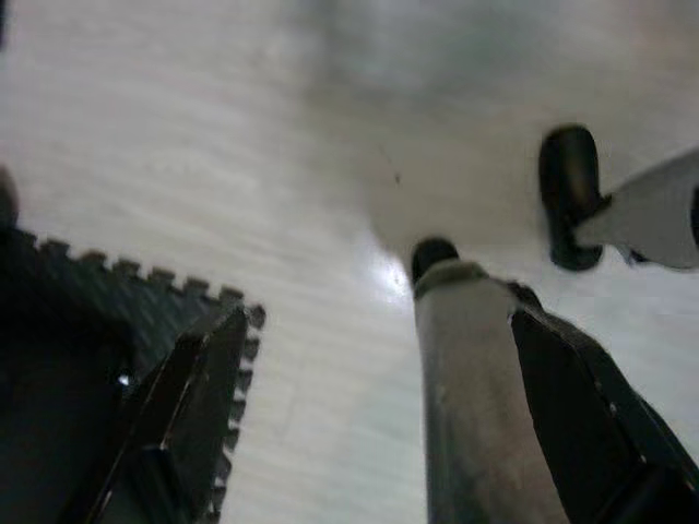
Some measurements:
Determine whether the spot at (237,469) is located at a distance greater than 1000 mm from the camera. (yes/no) No
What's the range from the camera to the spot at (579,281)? Around 57.8 cm
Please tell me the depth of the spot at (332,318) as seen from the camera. Around 59.7 cm
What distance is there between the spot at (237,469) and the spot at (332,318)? Around 26.1 cm
